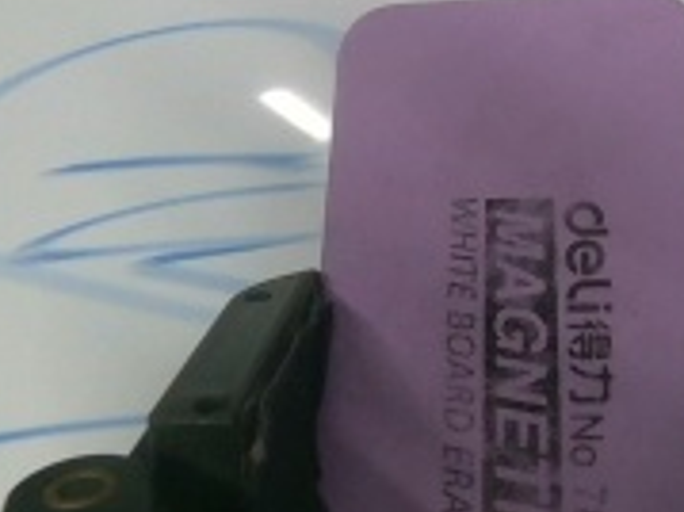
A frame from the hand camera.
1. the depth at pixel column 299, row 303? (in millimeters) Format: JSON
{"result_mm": 86}
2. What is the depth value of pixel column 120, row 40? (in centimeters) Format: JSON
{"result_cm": 16.1}
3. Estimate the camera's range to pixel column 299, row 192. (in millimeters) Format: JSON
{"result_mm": 141}
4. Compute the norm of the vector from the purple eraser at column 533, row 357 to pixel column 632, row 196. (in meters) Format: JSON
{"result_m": 0.021}
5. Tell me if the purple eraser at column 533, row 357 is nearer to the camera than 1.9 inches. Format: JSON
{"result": false}
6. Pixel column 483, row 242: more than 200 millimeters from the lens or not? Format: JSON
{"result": false}
